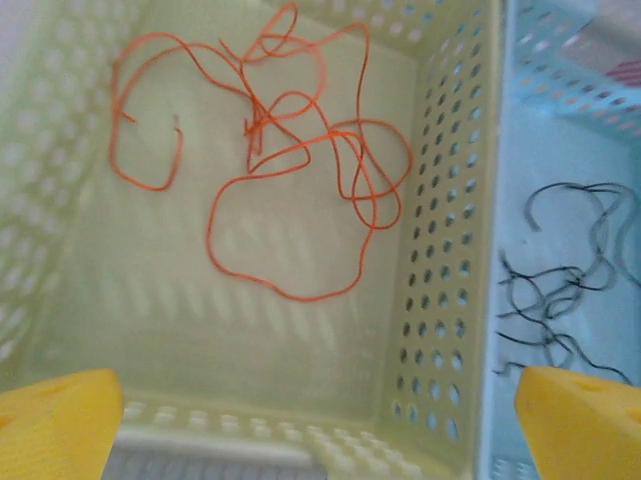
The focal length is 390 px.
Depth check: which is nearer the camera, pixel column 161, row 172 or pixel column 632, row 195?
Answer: pixel column 161, row 172
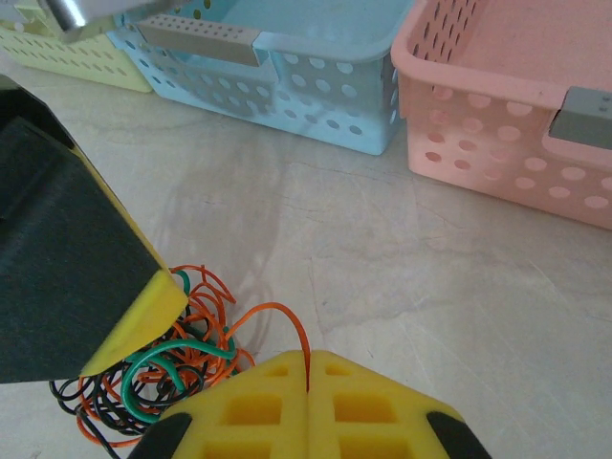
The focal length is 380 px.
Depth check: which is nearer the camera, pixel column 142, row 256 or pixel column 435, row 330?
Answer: pixel column 142, row 256
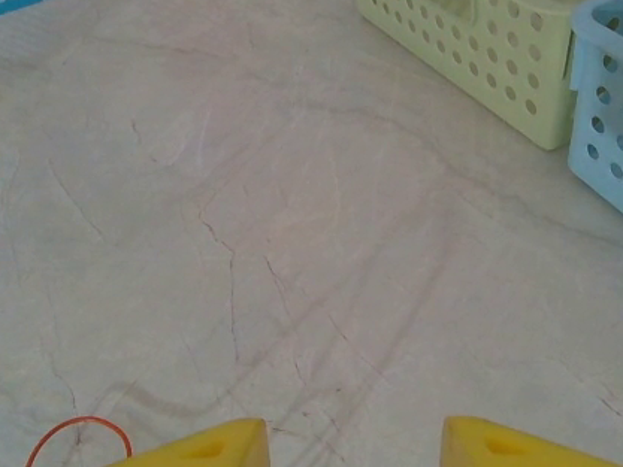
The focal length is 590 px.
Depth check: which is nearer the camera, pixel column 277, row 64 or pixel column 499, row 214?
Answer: pixel column 499, row 214
